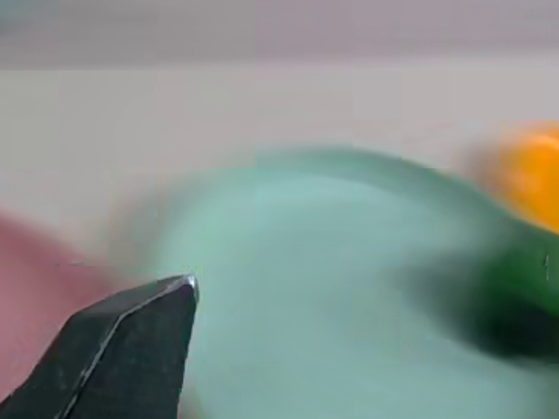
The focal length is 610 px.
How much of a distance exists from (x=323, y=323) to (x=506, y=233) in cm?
11.2

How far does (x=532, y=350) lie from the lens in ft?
0.783

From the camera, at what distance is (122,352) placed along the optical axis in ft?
0.246

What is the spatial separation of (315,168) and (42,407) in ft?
0.805

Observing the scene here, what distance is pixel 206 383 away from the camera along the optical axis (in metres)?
0.206

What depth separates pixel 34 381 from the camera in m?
0.069

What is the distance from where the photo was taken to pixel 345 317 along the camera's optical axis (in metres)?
0.250

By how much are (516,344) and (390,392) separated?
60mm

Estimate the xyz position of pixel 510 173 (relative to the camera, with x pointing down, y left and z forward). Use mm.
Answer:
(-21, -136, 344)

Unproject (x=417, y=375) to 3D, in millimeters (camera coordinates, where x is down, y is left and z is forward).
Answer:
(66, -55, 233)

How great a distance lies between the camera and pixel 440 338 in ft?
0.819

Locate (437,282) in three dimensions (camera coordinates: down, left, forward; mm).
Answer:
(34, -73, 274)

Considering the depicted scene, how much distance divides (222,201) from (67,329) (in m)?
0.193

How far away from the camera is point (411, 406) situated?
0.222 m

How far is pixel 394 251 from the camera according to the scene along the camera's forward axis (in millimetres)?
284

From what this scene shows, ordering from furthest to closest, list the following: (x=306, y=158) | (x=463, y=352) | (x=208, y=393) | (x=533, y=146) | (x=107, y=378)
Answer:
(x=533, y=146) > (x=306, y=158) > (x=463, y=352) > (x=208, y=393) > (x=107, y=378)

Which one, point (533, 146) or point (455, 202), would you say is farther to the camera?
point (533, 146)

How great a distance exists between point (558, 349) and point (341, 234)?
0.360ft

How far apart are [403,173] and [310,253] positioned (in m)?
0.073

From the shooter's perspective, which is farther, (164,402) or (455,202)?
(455,202)

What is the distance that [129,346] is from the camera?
77 mm

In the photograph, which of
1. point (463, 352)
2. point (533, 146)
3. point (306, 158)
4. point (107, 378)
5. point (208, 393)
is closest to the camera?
point (107, 378)

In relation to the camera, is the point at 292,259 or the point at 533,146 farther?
the point at 533,146
